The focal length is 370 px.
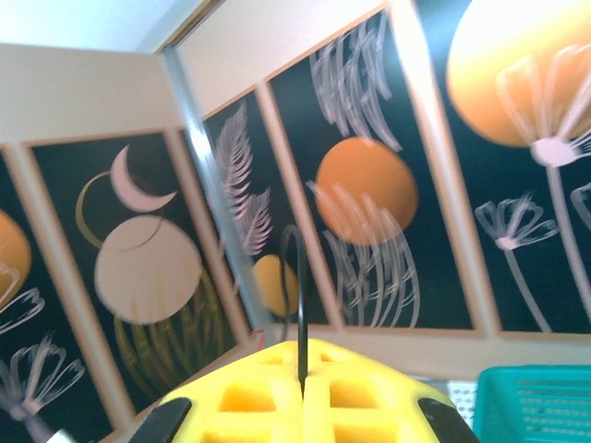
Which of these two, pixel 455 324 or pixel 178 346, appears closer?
pixel 455 324

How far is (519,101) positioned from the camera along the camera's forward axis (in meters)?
0.54

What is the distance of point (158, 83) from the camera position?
0.95 meters

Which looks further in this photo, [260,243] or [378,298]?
[260,243]

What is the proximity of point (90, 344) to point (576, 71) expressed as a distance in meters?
0.96

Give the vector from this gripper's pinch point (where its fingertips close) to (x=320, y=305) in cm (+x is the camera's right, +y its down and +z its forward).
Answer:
(6.3, 16.9, 83.0)

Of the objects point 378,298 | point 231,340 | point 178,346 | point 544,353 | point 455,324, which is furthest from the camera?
point 231,340

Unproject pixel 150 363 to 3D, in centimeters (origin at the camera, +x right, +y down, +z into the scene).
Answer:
(-33.1, 31.6, 83.0)

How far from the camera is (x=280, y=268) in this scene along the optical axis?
0.98m

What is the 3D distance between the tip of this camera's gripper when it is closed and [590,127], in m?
0.60

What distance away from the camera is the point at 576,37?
1.582 ft

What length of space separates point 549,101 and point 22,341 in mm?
967

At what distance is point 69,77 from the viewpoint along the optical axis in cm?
79.5

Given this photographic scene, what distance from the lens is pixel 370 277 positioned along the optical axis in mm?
804

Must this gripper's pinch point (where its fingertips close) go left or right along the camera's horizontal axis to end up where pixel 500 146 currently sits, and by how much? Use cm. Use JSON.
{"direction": "right", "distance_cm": 32.4}

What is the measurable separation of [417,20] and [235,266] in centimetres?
73.3

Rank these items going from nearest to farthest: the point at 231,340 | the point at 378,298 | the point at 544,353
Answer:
the point at 544,353 < the point at 378,298 < the point at 231,340

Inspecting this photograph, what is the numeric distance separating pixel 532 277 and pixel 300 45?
0.61 meters

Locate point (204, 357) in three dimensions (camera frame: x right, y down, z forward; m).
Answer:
(-0.232, 0.339, 0.931)

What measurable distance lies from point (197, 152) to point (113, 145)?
22.2 centimetres

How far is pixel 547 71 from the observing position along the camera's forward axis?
0.51 meters

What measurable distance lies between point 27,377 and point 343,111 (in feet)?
2.56

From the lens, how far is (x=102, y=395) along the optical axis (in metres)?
0.75

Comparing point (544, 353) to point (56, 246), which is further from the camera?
point (56, 246)

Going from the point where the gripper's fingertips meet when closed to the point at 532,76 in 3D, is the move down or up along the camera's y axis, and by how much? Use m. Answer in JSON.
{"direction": "up", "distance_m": 0.251}

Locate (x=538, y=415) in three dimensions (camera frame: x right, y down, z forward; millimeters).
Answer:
(366, 286, 543)

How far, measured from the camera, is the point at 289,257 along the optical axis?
946 mm
